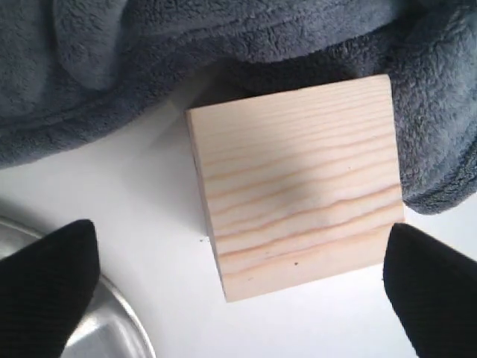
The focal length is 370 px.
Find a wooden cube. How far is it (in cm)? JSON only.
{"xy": [298, 187], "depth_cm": 14.1}
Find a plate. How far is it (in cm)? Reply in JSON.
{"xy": [125, 328], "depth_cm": 21.4}
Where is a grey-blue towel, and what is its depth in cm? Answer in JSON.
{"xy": [150, 67], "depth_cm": 17.9}
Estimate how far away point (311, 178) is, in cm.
14.1
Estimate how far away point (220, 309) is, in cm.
23.2
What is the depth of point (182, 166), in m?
0.215
